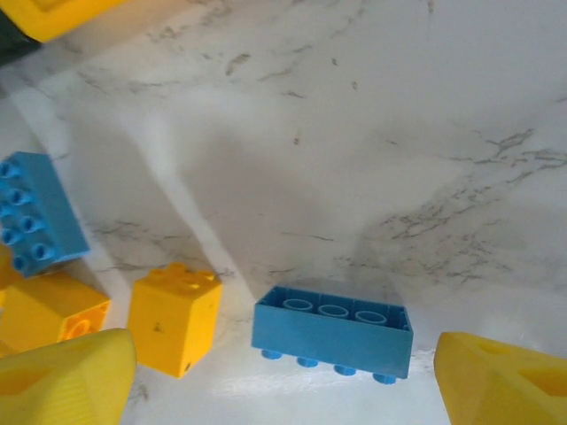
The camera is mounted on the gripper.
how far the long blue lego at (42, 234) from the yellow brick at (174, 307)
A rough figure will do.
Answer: about 9 cm
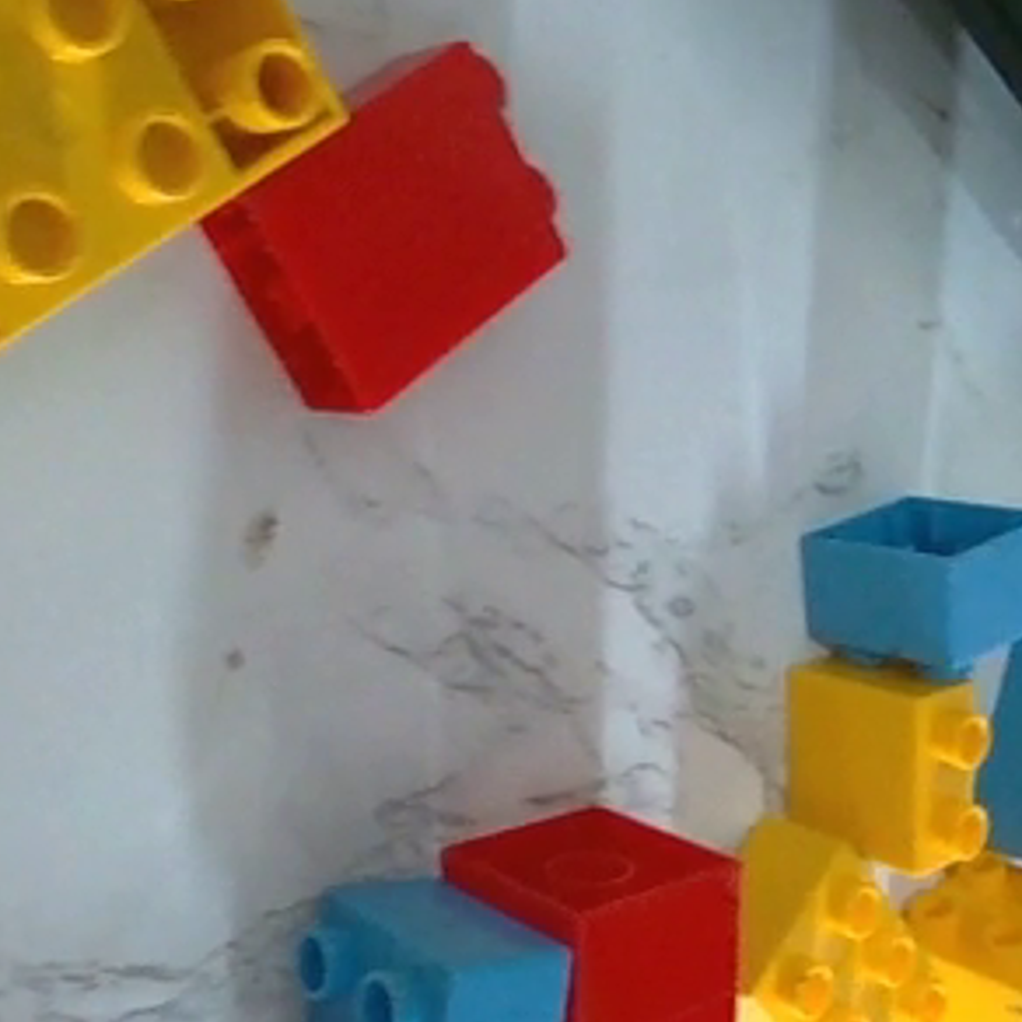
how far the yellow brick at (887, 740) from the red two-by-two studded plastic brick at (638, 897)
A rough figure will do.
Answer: about 7 cm
